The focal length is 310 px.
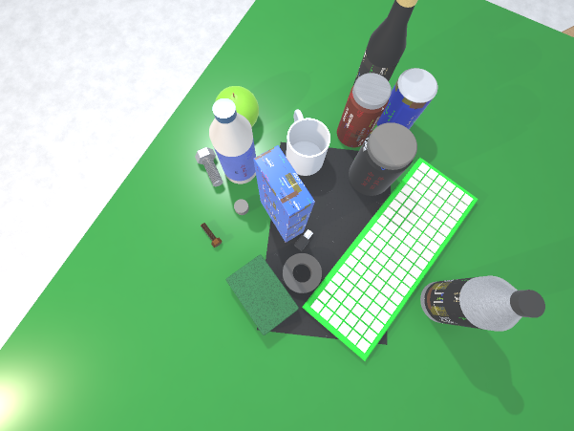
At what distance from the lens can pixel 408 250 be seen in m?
0.542

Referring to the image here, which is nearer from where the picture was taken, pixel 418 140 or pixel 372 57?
pixel 372 57

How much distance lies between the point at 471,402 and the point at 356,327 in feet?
0.712

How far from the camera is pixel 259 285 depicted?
502mm

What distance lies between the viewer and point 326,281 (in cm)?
52.7

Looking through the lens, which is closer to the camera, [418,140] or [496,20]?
[418,140]

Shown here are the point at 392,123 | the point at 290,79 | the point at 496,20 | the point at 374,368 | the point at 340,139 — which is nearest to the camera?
the point at 392,123

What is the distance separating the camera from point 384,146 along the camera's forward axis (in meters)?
0.465

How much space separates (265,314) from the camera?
491 millimetres

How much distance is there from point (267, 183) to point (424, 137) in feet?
1.280

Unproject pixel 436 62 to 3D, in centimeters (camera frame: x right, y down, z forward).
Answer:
(32.2, -32.7, 66.8)

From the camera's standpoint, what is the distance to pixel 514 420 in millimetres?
494

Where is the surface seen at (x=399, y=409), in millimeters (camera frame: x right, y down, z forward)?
(179, 307, 493)

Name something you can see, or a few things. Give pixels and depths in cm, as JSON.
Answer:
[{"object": "can", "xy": [409, 97], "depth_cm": 50.3}, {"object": "jar", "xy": [382, 159], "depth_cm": 46.0}, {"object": "keyboard", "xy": [390, 258], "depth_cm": 54.1}, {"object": "bottle", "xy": [233, 141], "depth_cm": 44.3}]

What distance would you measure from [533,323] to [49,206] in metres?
1.686

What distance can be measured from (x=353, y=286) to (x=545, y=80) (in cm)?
61.3

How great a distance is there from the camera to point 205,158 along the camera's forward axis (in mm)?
567

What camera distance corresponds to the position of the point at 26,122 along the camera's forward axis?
1.454 m
